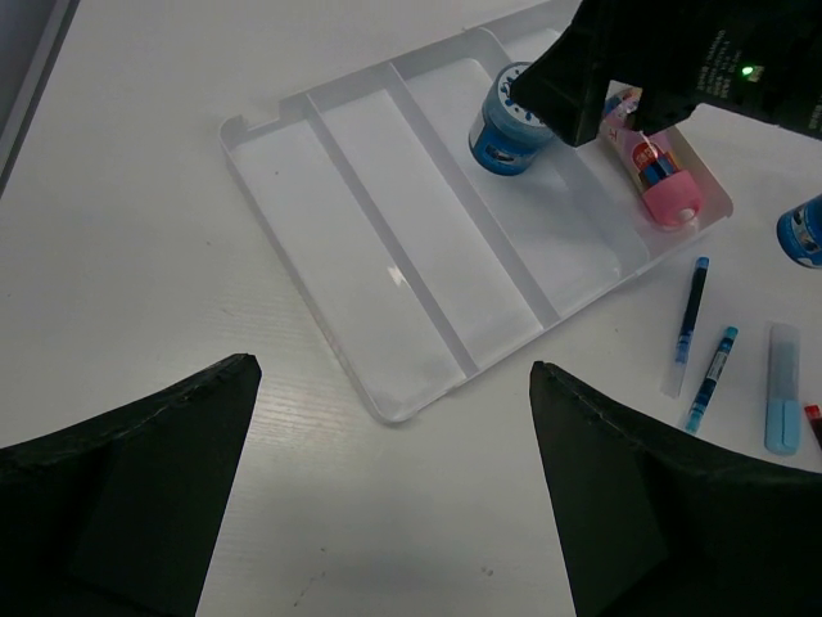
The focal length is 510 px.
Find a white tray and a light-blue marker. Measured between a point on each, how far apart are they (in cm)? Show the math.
White tray: at (432, 264), depth ~ 41.8 cm
Light-blue marker: at (709, 384), depth ~ 43.3 cm
Difference across the image ~ 26.2 cm
Depth difference = 43.3 - 41.8 = 1.5 cm
Total distance = sqrt(difference across the image**2 + depth difference**2) = sqrt(26.2**2 + 1.5**2) = 26.2 cm
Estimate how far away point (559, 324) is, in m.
0.42
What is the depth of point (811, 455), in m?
0.44
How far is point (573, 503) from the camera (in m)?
0.11
